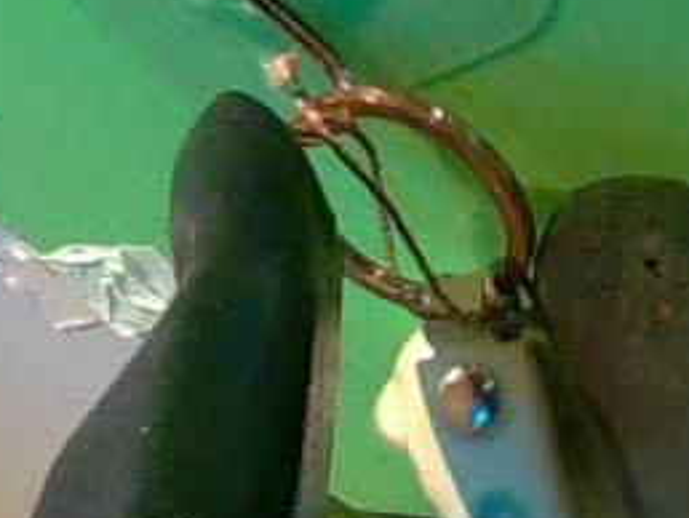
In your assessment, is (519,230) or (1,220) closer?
(519,230)

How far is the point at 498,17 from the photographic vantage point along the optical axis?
0.103 meters

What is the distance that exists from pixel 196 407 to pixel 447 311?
0.176ft

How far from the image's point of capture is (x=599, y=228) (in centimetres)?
9.6

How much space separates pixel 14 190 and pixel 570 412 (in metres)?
0.122

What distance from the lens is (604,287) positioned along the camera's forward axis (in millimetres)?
91

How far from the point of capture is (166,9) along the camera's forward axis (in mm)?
125

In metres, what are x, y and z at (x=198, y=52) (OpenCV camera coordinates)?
(-0.017, -0.025, 0.129)

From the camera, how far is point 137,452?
2.55 inches

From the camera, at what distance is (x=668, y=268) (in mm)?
85

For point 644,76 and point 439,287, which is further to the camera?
point 439,287

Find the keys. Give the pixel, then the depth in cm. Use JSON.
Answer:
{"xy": [495, 465], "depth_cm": 10.6}

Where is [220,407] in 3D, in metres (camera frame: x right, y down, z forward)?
(-0.007, 0.009, 0.067)

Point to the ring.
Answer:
[428,174]

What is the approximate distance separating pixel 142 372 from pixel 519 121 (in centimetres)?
5.4

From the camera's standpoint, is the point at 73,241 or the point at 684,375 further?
the point at 73,241

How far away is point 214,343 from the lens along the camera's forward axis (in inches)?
2.81

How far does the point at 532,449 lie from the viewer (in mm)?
107

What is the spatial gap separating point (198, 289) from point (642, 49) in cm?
4.7
